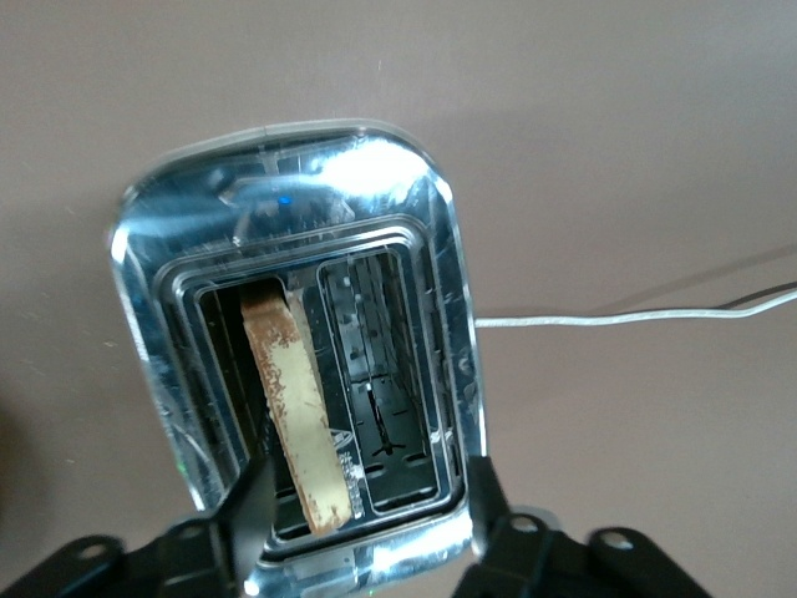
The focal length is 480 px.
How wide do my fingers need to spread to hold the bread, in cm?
2.2 cm, roughly.
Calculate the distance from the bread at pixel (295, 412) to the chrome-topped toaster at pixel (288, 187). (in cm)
Estimated: 9.6 cm.
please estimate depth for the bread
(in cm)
About 21.1 cm from the camera.
